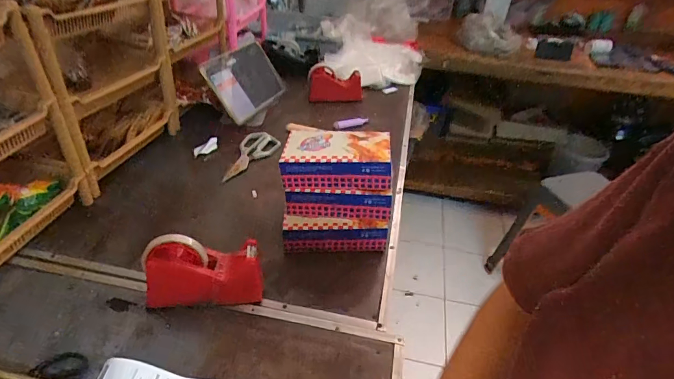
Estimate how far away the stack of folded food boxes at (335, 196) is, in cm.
67.9
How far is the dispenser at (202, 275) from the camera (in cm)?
56.5
